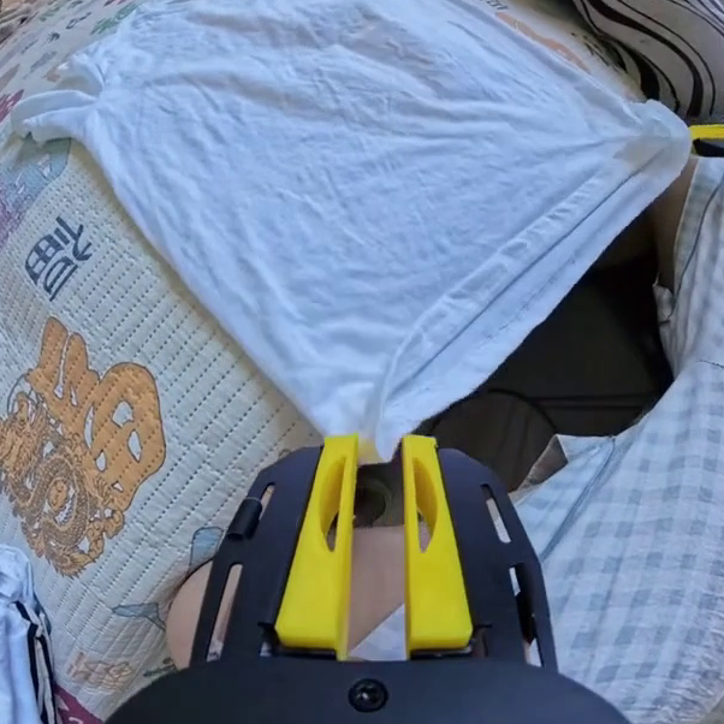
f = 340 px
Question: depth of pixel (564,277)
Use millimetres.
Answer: 279 millimetres.

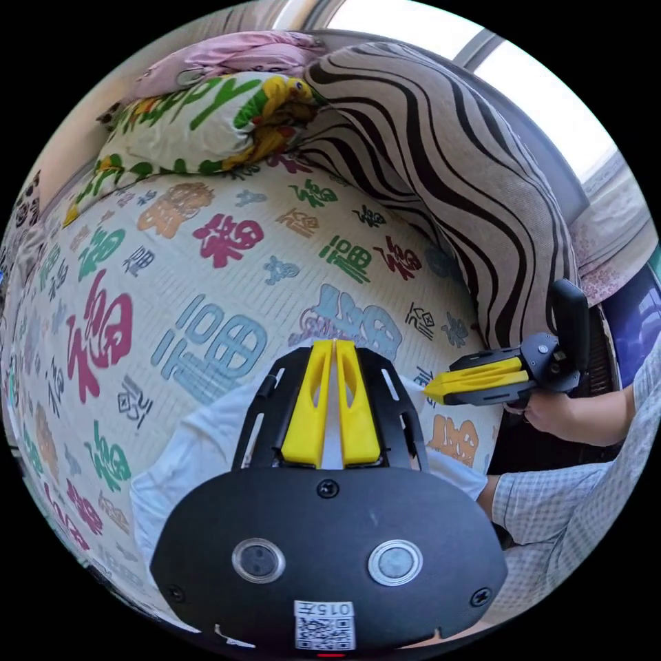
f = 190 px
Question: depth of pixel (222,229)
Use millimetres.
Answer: 309 millimetres.

